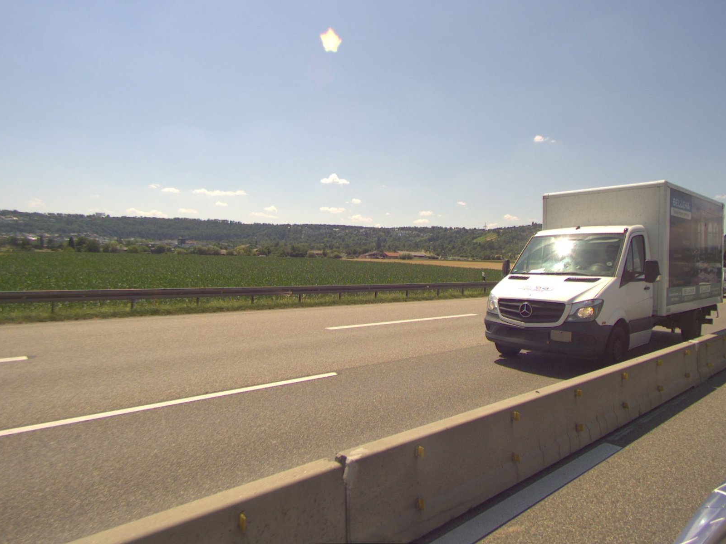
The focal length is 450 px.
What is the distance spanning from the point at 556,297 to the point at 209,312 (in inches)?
432

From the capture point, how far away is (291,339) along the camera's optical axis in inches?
359

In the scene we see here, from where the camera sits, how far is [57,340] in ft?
28.7

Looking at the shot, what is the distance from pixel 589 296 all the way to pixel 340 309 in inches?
399

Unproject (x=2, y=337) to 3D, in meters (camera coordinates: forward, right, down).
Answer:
(9.05, -7.17, 1.26)

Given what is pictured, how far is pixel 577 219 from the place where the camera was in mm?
8923

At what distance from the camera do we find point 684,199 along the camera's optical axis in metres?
8.05

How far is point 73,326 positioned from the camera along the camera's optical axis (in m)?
10.8

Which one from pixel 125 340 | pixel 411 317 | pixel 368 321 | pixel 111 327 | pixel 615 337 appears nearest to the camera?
pixel 615 337

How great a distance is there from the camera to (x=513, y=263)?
340 inches

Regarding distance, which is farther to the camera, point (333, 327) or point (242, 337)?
point (333, 327)

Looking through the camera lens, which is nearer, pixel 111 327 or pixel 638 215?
pixel 638 215

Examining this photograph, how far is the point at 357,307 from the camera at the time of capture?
1656 centimetres

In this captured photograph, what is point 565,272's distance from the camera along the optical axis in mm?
7247

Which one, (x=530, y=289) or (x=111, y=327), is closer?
(x=530, y=289)

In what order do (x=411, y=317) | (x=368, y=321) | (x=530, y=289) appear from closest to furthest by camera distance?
(x=530, y=289) < (x=368, y=321) < (x=411, y=317)

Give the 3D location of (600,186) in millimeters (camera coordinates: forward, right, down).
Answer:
(8541, 4534, -1576)

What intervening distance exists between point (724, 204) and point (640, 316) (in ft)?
16.3

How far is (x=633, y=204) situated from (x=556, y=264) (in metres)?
1.66

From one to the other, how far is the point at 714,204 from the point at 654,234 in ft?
10.00

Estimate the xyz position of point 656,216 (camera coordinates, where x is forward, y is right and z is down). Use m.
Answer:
(7.81, 5.12, -0.94)

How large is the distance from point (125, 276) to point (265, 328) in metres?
38.6

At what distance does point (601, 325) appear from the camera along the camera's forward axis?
6297 millimetres
